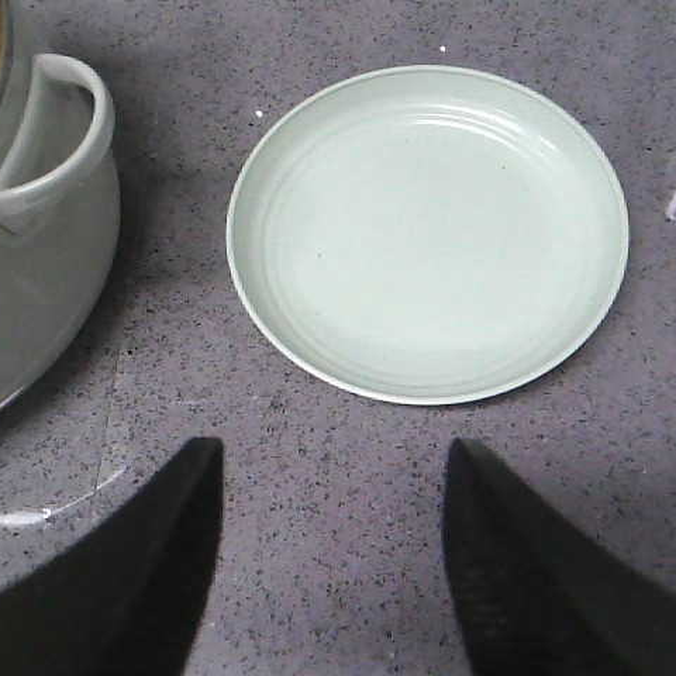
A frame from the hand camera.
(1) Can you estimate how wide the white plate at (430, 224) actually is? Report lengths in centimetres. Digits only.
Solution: 19.4
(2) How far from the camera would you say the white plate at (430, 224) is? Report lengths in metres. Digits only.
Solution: 0.370
